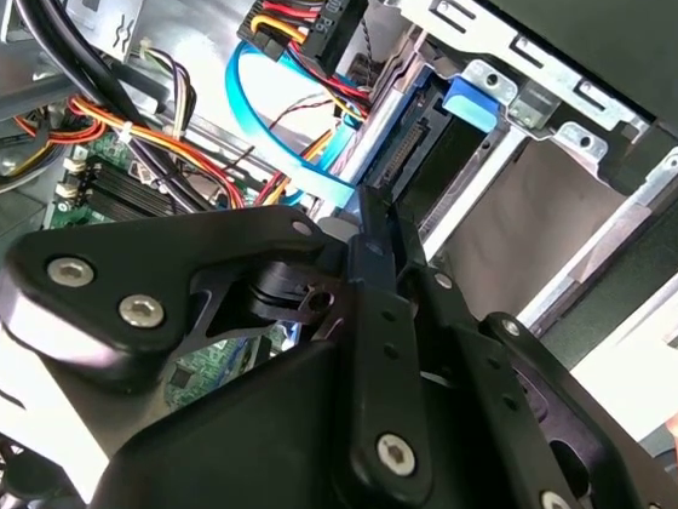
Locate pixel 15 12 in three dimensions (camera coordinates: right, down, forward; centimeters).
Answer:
(-13.5, -10.0, 19.7)

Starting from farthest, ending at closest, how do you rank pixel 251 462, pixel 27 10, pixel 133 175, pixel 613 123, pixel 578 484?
pixel 133 175
pixel 27 10
pixel 613 123
pixel 578 484
pixel 251 462

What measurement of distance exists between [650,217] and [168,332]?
0.469 feet

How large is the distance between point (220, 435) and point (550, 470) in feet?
0.162

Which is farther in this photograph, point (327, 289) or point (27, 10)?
point (27, 10)

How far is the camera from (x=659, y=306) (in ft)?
1.182

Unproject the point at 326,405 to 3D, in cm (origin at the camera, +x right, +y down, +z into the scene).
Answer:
(-0.2, 2.4, 7.7)

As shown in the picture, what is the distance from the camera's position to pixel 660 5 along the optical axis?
0.116 metres

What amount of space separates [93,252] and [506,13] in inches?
4.42

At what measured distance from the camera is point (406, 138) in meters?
0.159

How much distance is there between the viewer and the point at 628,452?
90 mm

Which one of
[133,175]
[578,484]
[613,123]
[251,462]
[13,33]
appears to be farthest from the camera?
[133,175]

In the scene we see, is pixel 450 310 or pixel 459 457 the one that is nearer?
pixel 459 457

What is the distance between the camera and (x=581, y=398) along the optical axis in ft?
0.333

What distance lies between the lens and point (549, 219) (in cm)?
22.0

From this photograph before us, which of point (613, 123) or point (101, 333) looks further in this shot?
point (613, 123)

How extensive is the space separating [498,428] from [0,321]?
0.079 metres

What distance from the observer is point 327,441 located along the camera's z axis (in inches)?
2.77

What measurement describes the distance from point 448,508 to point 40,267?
0.070 m

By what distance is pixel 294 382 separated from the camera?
78 millimetres

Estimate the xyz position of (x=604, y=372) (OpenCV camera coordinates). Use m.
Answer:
(0.221, 0.098, 0.393)

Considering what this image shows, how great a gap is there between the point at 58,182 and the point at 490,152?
281 mm

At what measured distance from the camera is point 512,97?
5.62 inches
